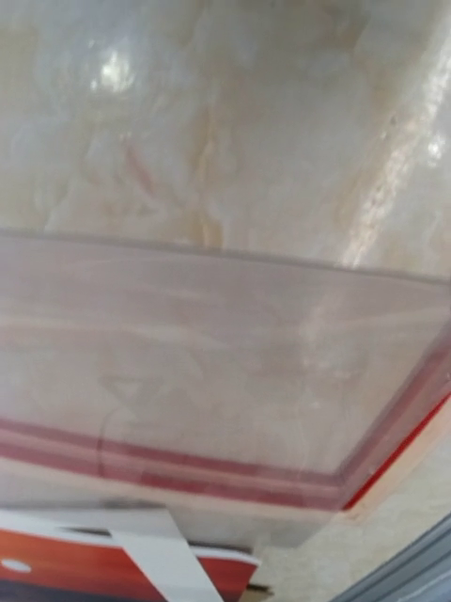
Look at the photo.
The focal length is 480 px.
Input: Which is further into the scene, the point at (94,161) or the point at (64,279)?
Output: point at (64,279)
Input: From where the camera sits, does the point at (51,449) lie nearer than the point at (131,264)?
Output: No.
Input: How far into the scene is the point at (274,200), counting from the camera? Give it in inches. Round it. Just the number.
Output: 6
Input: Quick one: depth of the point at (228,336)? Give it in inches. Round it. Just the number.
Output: 8
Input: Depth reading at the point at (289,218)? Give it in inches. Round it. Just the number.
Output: 6
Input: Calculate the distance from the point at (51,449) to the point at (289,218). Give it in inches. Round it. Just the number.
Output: 7
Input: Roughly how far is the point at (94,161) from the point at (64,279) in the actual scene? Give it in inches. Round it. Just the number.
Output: 2
